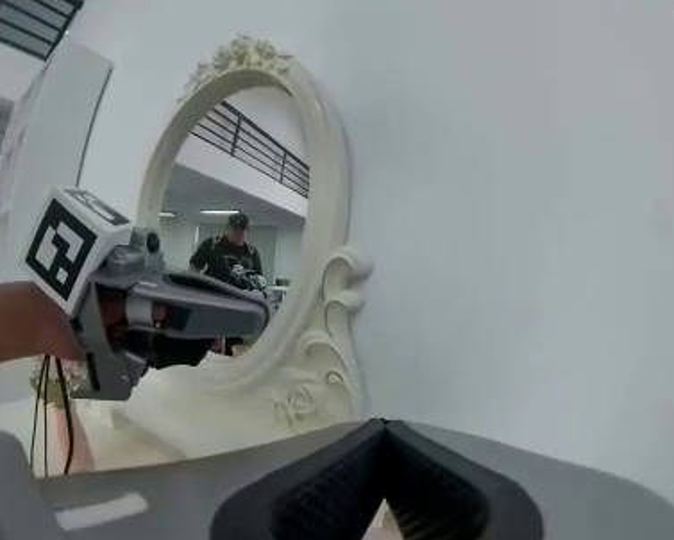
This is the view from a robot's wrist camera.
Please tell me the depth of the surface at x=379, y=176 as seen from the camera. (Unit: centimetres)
39.9cm.
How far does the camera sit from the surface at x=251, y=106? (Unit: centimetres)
51.1cm.
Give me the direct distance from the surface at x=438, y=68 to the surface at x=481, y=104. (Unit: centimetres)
9.4cm.
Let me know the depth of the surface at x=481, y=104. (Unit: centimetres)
33.9cm.
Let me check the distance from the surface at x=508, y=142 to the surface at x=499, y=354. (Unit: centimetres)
31.5cm.
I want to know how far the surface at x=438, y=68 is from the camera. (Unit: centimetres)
36.1cm.
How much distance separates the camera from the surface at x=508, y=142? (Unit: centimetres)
32.6cm.
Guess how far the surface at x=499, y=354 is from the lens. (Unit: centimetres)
32.9cm.
